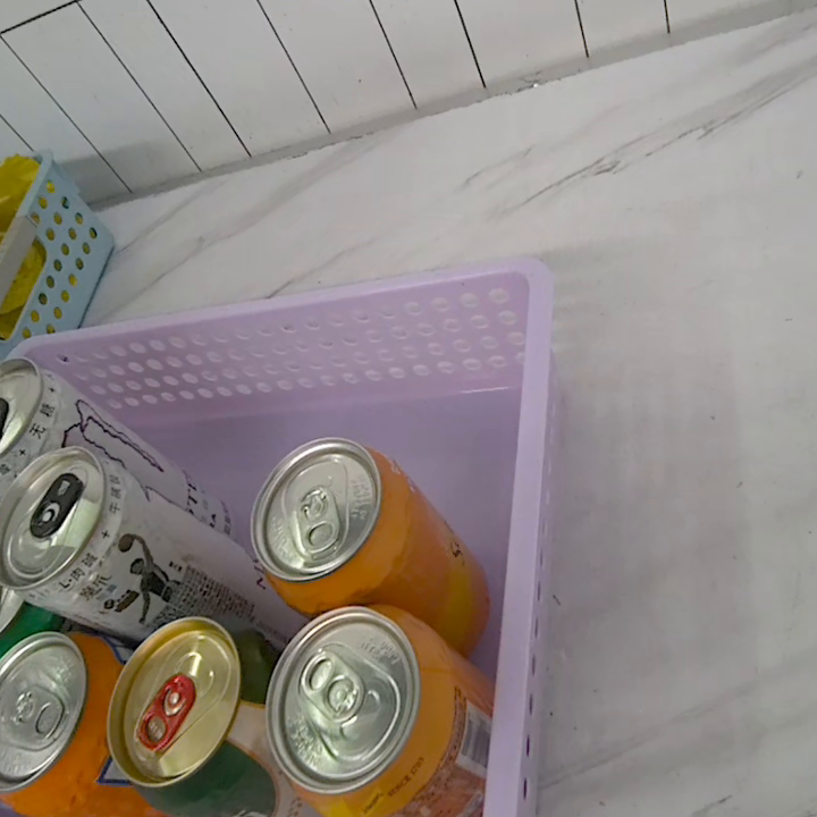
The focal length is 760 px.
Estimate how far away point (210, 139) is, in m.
0.63
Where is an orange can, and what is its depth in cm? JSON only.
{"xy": [379, 700], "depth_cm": 23.9}
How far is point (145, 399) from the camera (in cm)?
49.0
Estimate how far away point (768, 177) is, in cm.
42.2
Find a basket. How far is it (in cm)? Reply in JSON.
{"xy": [409, 364], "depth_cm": 41.9}
